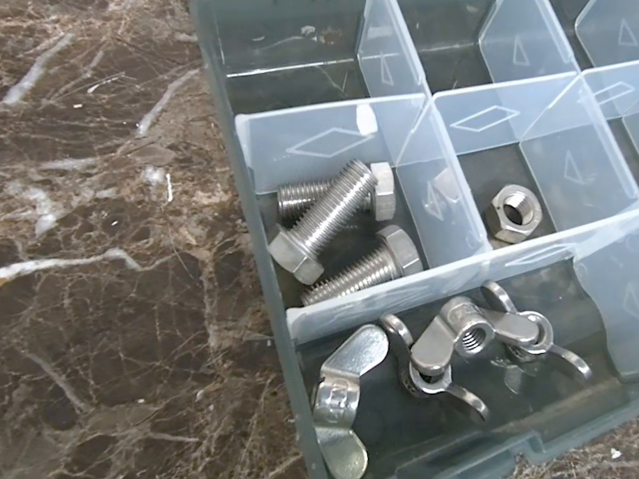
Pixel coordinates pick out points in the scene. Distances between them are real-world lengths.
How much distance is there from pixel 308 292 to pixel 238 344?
1.38 inches

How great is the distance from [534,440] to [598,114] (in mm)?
127

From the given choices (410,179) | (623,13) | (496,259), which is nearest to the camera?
(496,259)

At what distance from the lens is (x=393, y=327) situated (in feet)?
0.585

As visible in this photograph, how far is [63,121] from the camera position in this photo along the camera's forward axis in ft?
0.740

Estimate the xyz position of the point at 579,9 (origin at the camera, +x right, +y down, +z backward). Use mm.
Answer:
(154, -127, -256)

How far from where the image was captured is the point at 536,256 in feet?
0.605

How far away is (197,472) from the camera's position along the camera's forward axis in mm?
182

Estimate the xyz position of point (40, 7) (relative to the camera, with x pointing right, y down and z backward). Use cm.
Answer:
(-12.6, -10.0, -24.4)

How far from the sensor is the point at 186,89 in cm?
23.7

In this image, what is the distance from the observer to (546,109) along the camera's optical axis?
21.0cm

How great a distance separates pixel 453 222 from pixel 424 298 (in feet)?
0.106

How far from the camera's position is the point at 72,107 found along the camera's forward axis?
22.8 cm

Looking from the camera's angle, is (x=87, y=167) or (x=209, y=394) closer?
(x=209, y=394)

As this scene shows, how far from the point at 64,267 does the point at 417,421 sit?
0.152 meters

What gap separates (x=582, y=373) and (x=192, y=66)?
218 millimetres

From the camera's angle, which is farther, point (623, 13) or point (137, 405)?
point (623, 13)

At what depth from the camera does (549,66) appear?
20.4 centimetres

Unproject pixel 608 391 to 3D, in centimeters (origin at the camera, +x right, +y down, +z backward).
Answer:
(13.0, 6.4, -19.2)

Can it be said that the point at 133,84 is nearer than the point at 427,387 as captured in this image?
No

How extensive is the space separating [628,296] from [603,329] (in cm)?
2.7

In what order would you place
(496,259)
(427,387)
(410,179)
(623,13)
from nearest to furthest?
(496,259) → (427,387) → (410,179) → (623,13)

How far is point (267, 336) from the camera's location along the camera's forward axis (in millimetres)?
200
